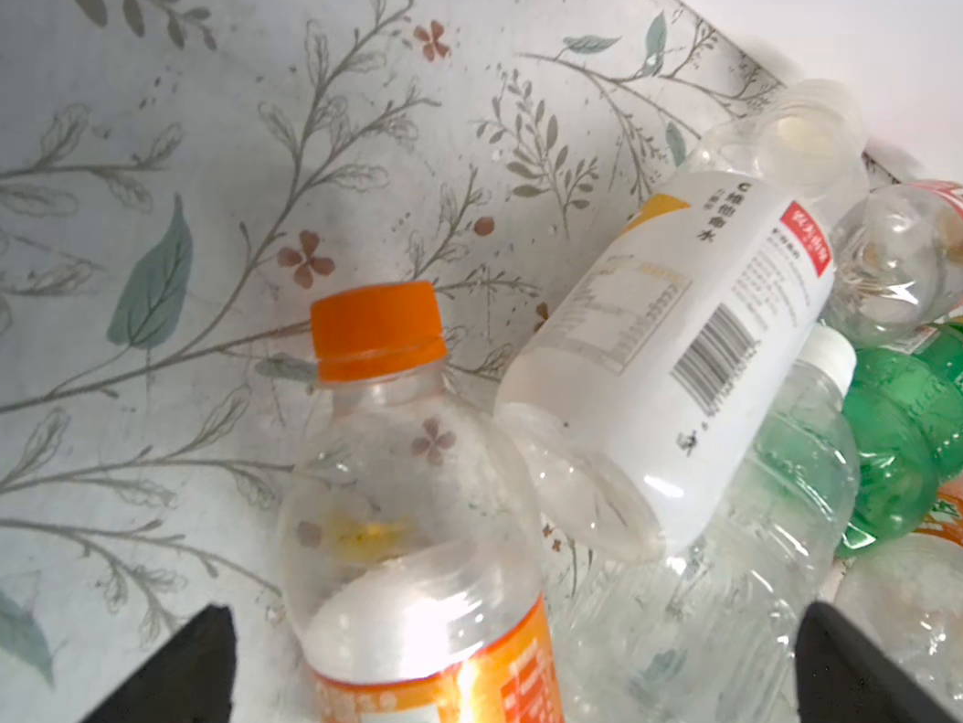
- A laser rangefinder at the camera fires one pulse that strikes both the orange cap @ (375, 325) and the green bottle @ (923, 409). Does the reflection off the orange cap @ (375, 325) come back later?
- no
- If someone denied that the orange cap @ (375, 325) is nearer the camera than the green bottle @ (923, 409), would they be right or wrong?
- wrong
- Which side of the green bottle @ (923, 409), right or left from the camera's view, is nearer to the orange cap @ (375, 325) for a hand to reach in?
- left
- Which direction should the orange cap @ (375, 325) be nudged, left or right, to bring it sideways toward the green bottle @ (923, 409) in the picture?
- right
